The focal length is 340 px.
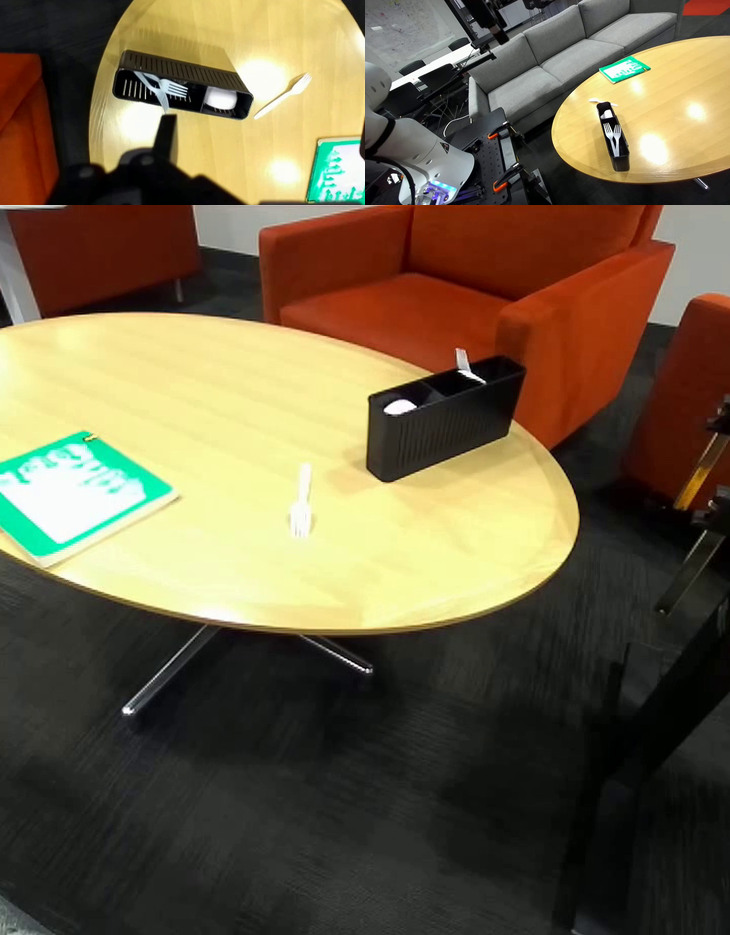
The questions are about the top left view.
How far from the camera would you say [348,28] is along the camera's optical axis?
0.699m

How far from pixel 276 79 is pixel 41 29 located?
2.792 feet

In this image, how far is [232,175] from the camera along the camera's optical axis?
2.902ft

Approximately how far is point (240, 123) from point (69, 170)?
2.362 feet

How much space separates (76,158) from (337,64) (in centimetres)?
108.6

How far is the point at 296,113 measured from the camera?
800 millimetres

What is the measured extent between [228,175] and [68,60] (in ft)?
2.404

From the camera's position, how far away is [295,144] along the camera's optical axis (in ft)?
2.771

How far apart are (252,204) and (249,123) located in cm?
26.3

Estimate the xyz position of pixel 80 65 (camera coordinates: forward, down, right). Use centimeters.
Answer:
(126.5, -13.8, -36.9)

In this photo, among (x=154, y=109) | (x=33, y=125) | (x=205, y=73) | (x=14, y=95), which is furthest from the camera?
(x=33, y=125)

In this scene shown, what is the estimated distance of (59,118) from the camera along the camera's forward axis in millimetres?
1359

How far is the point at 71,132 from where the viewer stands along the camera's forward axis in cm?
138.7

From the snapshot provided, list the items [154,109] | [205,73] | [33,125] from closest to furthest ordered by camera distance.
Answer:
[205,73], [154,109], [33,125]

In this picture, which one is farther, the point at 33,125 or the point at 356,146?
the point at 33,125

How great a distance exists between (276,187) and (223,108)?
0.356m

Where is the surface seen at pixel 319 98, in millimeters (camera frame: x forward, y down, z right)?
(781, -9, 320)

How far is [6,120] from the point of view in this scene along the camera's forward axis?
839 millimetres

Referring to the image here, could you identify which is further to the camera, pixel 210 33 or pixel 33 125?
pixel 33 125

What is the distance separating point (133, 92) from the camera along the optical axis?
0.662 meters

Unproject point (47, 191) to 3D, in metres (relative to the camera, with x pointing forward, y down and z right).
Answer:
(1.139, 0.286, -0.431)

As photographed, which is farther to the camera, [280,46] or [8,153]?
[8,153]

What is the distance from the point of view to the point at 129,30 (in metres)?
0.686
